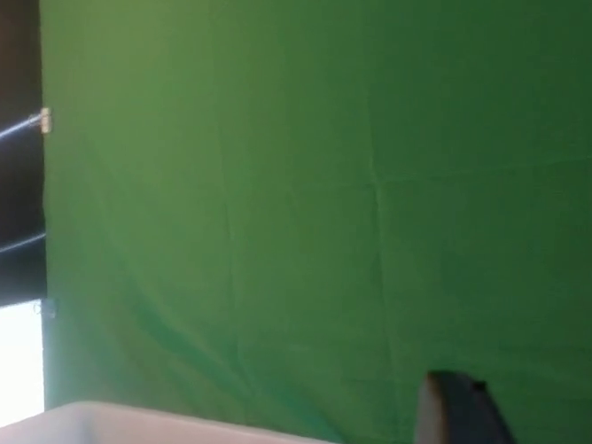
<question>Say which is more distant from the camera: point (333, 138) or point (73, 59).
[A] point (333, 138)
[B] point (73, 59)</question>
<answer>B</answer>
<question>How far off is point (362, 44) from whoever took this picture?
[A] 115.3 cm
[B] 81.6 cm</question>
<answer>B</answer>
<question>Need depth of point (343, 159) from the camera.
[A] 83.0 cm
[B] 140.5 cm</question>
<answer>A</answer>
